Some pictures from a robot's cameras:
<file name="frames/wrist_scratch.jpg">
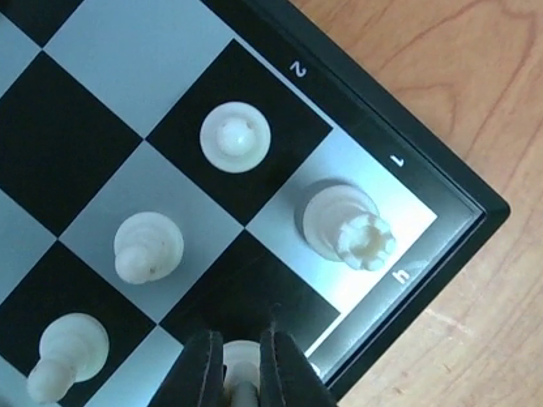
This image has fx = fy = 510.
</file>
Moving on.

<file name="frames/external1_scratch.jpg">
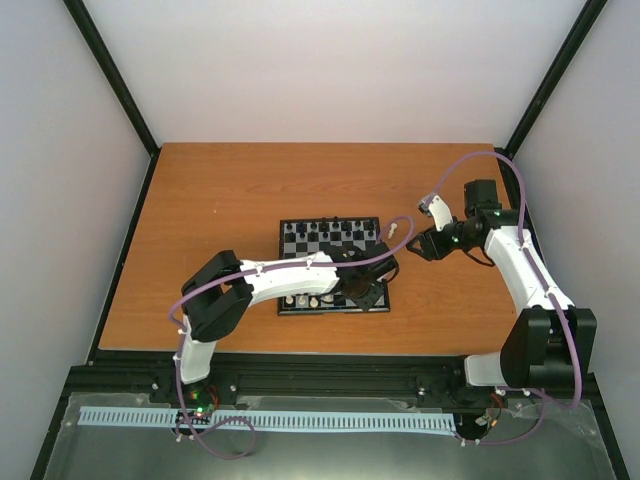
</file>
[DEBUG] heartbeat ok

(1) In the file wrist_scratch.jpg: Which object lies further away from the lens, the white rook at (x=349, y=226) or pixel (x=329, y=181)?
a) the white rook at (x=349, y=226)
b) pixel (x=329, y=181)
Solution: b
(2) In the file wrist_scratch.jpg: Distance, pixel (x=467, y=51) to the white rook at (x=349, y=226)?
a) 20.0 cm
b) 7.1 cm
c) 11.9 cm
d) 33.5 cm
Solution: b
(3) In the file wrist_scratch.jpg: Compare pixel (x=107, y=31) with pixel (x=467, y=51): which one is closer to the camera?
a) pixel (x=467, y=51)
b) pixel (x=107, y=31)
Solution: b
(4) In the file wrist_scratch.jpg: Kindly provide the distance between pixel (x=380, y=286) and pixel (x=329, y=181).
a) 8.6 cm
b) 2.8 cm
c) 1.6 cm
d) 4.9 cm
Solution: b
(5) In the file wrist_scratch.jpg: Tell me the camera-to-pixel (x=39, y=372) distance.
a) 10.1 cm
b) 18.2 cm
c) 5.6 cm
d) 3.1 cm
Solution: a
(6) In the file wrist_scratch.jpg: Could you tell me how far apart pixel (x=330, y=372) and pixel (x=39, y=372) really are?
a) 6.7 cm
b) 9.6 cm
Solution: a
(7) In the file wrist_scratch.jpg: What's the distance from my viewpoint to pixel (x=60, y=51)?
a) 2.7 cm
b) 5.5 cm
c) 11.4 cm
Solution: c
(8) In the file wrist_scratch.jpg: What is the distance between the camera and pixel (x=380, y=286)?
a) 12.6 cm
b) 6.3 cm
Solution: a
